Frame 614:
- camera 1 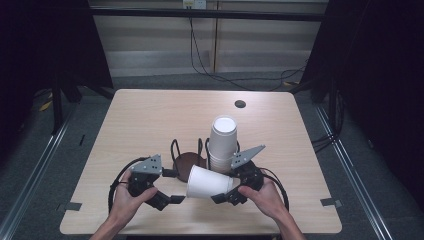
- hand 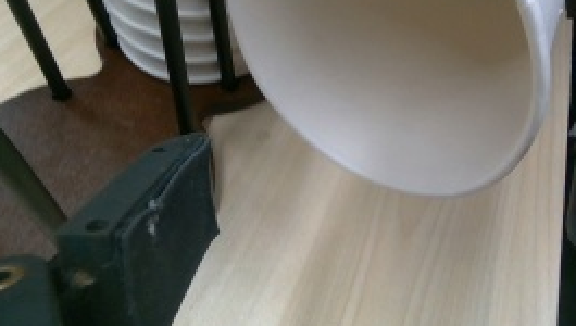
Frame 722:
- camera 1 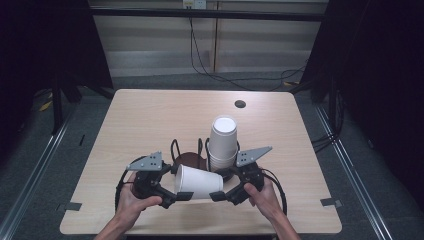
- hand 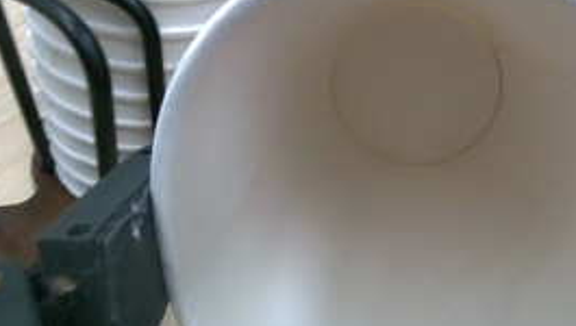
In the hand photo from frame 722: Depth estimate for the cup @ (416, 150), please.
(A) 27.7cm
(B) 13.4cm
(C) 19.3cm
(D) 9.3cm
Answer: (B)
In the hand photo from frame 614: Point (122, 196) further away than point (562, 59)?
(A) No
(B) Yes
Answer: (A)
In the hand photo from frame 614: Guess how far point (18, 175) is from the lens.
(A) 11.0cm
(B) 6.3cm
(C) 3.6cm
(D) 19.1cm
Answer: (A)
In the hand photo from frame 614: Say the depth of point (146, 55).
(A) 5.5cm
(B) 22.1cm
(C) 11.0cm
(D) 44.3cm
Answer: (B)
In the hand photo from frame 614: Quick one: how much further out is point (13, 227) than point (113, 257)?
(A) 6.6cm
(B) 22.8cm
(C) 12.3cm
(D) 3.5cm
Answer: (C)
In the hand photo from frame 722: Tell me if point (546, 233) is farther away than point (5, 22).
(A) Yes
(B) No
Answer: (B)
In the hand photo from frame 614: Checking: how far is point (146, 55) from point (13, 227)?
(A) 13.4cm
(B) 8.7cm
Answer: (B)
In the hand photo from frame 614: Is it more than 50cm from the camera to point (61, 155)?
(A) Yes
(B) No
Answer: (B)
